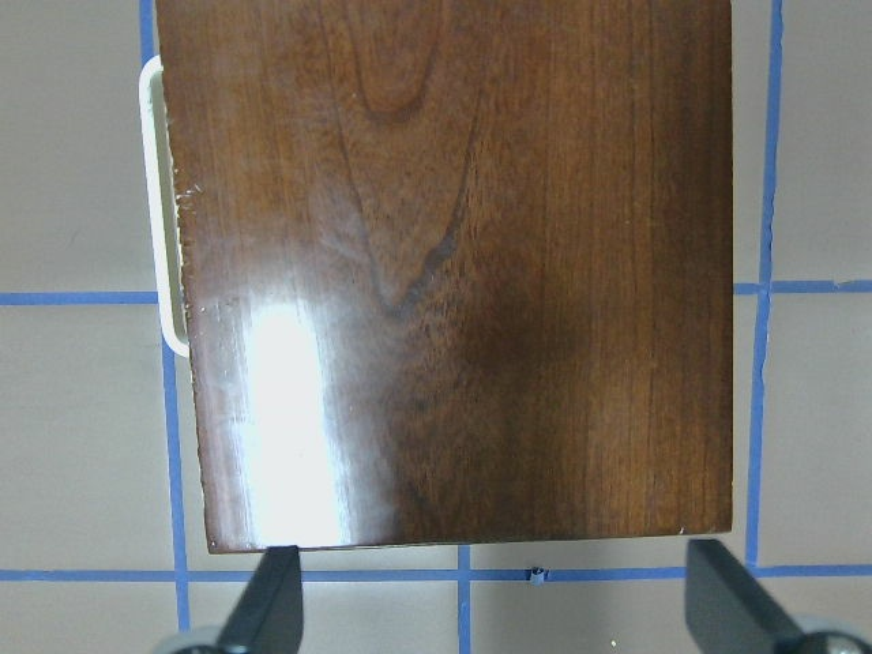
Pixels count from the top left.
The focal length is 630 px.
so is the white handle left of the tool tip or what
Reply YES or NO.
YES
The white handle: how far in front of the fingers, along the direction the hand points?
About 235 millimeters
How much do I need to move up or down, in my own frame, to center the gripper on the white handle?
Up: 119 millimeters
